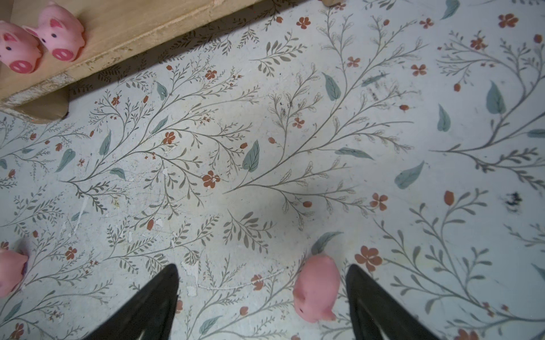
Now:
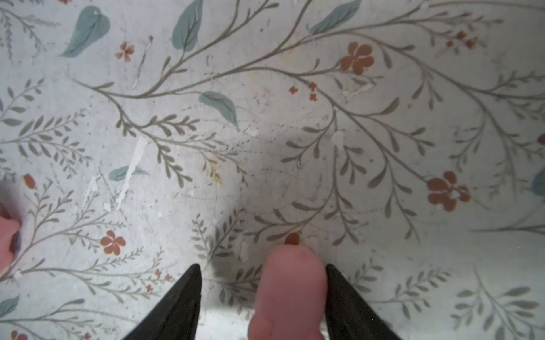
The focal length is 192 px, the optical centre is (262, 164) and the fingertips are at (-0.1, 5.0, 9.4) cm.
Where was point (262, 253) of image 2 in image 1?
[138, 234]
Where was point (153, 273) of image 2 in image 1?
[89, 263]
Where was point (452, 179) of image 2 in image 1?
[211, 173]
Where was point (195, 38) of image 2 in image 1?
[108, 149]
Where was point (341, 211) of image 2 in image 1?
[170, 202]
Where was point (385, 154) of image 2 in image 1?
[184, 172]
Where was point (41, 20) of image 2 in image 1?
[48, 160]
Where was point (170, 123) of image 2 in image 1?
[98, 186]
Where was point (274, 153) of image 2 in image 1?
[140, 185]
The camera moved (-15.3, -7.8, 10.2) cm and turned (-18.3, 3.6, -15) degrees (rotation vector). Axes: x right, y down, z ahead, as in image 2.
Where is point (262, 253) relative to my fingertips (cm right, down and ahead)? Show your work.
Match in image 1: (138, 234)
Lens distortion: small
Corrected for the turn = (138, 234) rotated by (18.3, -3.6, 15) degrees = (119, 136)
Disparity in x = 119 - 262 = -143 px
Pixels from centre = 119 - 262 = -143 px
Depth = (focal length * move right - pixels from centre * move ahead) / disparity = (192 * (-15.3) - (-143) * 10.2) / (-143) = (-2937.6 - (-1458.6)) / (-143) = -1479 / (-143) = 10.3 cm
Right of the camera ≈ 0.0 cm
Down from the camera ≈ 4.5 cm
From the fingertips = (right, down, depth) - fingertips = (0.0, 4.5, 10.3) - (-0.1, 5.0, 9.4) = (0.1, -0.5, 0.9) cm
Between the fingers? maybe
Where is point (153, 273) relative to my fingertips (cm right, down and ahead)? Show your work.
Match in image 1: (89, 263)
Lens distortion: small
Corrected for the turn = (89, 263) rotated by (18.3, -3.6, 15) degrees = (67, 151)
Disparity in y = 151 - 273 = -122 px
Pixels from centre = 151 - 164 = -13 px
Depth = (focal length * move down - pixels from centre * move ahead) / disparity = (192 * (-7.8) - (-13) * 10.2) / (-122) = (-1497.6 - (-132.6)) / (-122) = -1365 / (-122) = 11.2 cm
Right of the camera ≈ -6.3 cm
Down from the camera ≈ 6.0 cm
From the fingertips = (right, down, depth) - fingertips = (-6.3, 6.0, 11.2) - (-0.1, 5.0, 9.4) = (-6.2, 1.0, 1.8) cm
Between the fingers? no
